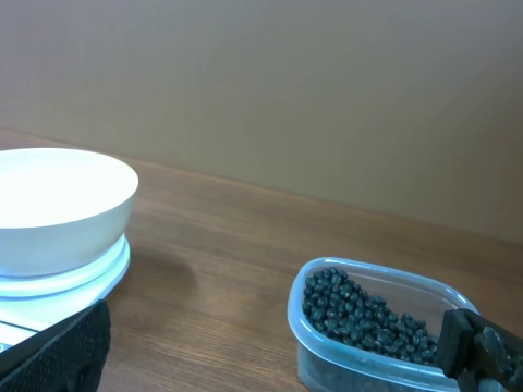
Question: Suppose a fan blew on the bowl near 34,203 from the side that faces away from the centre of the picture. Which way would it get pushed, right or left?
(A) right
(B) left
Answer: (A)

Question: If you covered the left half of this photo with your hand, would most of the scale near 28,303 still be visible?
(A) no
(B) yes
Answer: (A)

